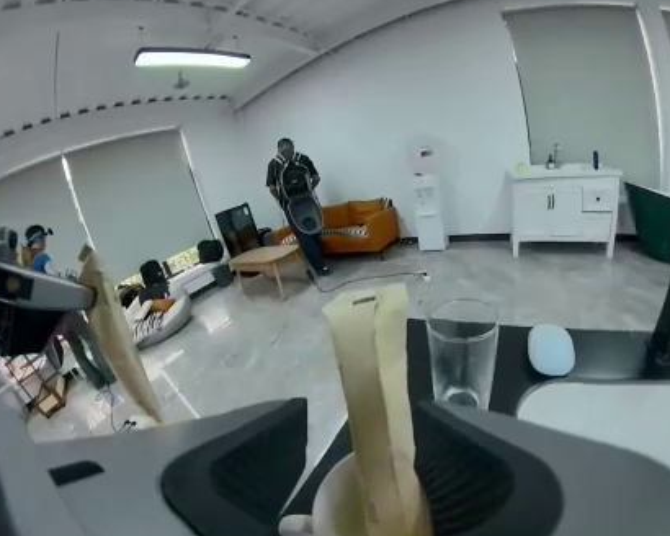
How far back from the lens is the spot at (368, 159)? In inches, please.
118.5 in
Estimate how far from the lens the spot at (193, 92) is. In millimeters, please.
3036 mm
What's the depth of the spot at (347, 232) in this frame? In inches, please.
116.7 in
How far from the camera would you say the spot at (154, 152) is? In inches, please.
121.0 in
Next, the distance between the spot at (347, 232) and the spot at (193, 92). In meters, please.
3.177 m
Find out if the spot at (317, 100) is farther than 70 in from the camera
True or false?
true
